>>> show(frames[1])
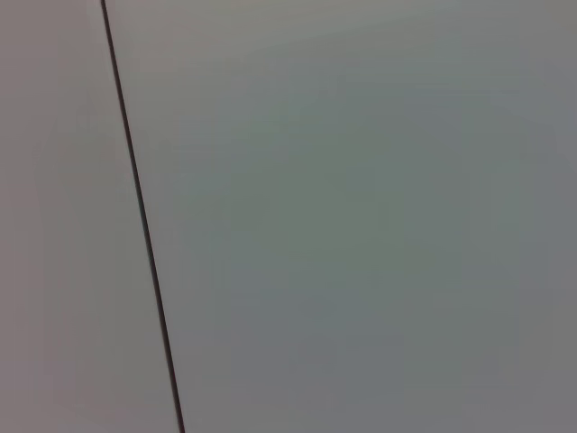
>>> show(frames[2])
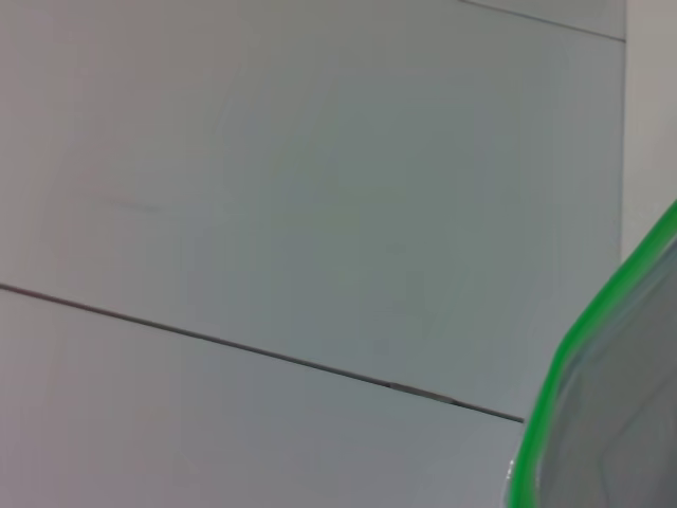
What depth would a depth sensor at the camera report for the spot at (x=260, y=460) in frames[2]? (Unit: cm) 43.1
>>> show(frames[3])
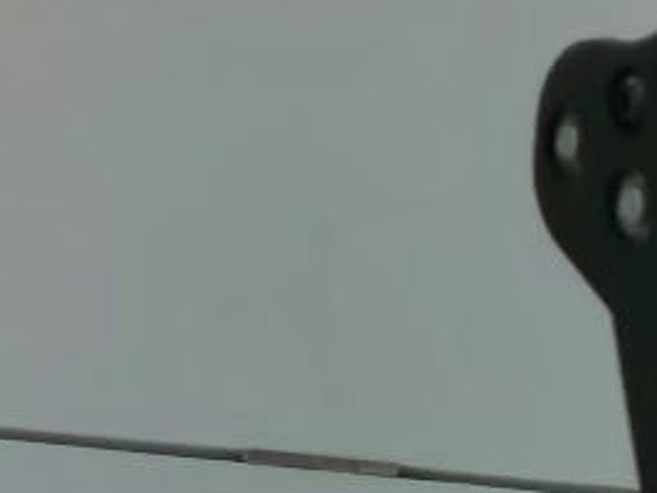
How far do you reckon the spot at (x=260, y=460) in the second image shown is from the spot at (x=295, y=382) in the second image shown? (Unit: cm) 5.6
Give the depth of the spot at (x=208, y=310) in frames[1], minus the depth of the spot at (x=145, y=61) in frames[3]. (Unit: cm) -6.7
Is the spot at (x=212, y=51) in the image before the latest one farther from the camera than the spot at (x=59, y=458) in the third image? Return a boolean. true
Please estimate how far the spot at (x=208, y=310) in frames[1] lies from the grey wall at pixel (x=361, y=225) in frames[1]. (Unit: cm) 12.6
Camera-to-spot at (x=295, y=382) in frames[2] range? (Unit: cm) 45.0
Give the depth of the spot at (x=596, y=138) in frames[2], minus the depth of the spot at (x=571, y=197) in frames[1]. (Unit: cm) 13.3
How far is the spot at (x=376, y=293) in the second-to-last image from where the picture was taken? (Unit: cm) 47.5
